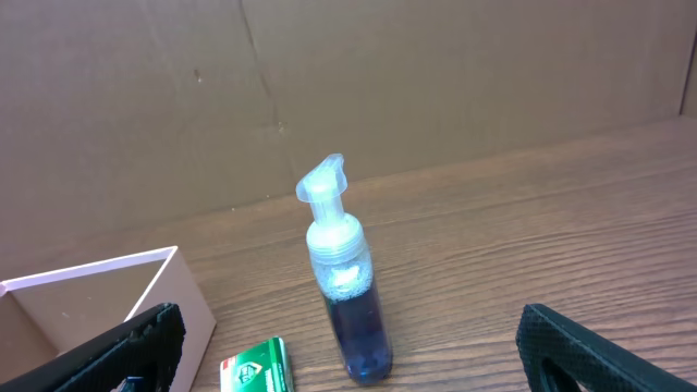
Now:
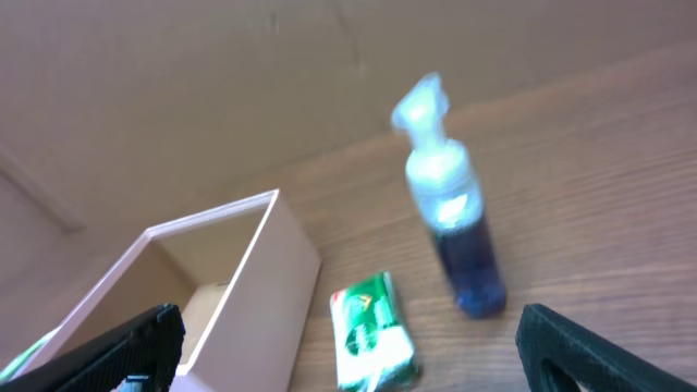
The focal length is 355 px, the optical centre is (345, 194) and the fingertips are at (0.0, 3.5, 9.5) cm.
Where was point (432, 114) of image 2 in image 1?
[333, 190]
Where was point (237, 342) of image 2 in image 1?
out of view
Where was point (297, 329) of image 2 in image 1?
out of view
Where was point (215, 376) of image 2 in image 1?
out of view
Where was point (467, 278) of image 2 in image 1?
[357, 345]
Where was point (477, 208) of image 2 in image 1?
[367, 279]
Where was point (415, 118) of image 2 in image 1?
[317, 193]
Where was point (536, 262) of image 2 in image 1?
[419, 330]
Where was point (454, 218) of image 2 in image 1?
[346, 288]
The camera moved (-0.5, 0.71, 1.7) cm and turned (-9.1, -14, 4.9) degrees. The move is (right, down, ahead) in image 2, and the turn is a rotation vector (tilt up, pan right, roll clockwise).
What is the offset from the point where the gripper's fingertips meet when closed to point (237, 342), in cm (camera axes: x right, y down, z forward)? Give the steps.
In image 1: out of view, so can't triangulate
Depth ≈ 23.7 cm
Right of the camera = (x − centre x) × depth ÷ focal length = (237 − 345) × 23.7 ÷ 355 = -7.2 cm
Down from the camera = (y − centre y) × depth ÷ focal length = (342 − 194) × 23.7 ÷ 355 = 9.9 cm
Offset = (right, down, depth) − fingertips = (-7.2, 9.9, 23.7) − (0.0, 3.5, 9.5) = (-7.2, 6.4, 14.2) cm
Would the fingertips close on that exact spot? no
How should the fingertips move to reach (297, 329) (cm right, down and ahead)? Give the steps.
In image 1: out of view, so can't triangulate
Depth ≈ 31.6 cm
Right of the camera = (x − centre x) × depth ÷ focal length = (297 − 345) × 31.6 ÷ 355 = -4.3 cm
Down from the camera = (y − centre y) × depth ÷ focal length = (329 − 194) × 31.6 ÷ 355 = 12.0 cm
Offset = (right, down, depth) − fingertips = (-4.3, 12.0, 31.6) − (0.0, 3.5, 9.5) = (-4.3, 8.5, 22.1) cm
Would the fingertips close on that exact spot? no
